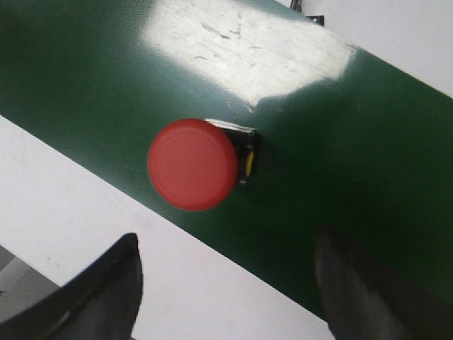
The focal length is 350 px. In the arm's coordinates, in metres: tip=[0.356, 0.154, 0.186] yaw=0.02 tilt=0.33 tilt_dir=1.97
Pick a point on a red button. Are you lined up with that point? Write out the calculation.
Red button: pixel (192, 159)
Where the gripper would land: (252, 204)
Error right in the image ≈ -0.017 m
Error up in the image ≈ 0.032 m
Image right, in the arm's axes = (cos(yaw), sin(yaw)) = (cos(0.02), sin(0.02)) = (1.000, 0.020)
Image up, in the arm's axes = (-sin(yaw), cos(yaw)) = (-0.020, 1.000)
Move = error right * image right + error up * image up = -0.017 * (1.000, 0.020) + 0.032 * (-0.020, 1.000) = (-0.018, 0.032) m
Target = tip + move = (0.356, 0.154) + (-0.018, 0.032) = (0.338, 0.186) m
Length of the move = sqrt((-0.018)^2 + 0.032^2) = 0.037 m
Lined up (within 0.02 m)? 0.037 >= 0.02, so no
